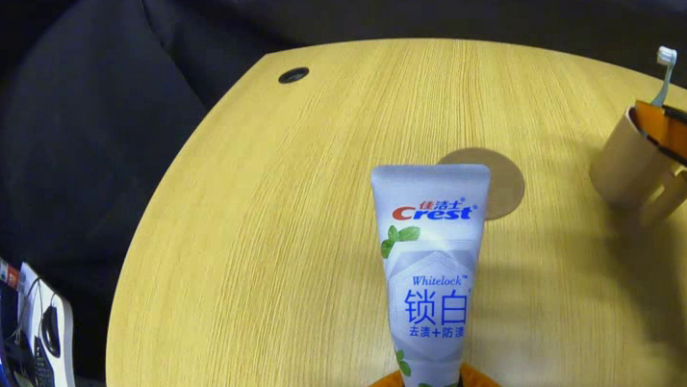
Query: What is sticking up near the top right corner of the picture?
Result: A toothbrush
Query: I'd like to know the distance between the toothpaste tube at pixel (431, 280) and the spot at (574, 108).
Result: Estimated: 37.8cm.
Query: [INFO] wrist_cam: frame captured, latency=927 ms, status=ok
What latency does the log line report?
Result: 927 ms
Query: Depth estimate for the toothpaste tube at pixel (431, 280), please.
Result: It's 9.1cm away.
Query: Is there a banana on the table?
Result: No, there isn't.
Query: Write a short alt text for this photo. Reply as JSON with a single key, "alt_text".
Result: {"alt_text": "A gripper's view of a white tube with blue and red lettering above a light wood-grain table, with a brown cup at the right."}
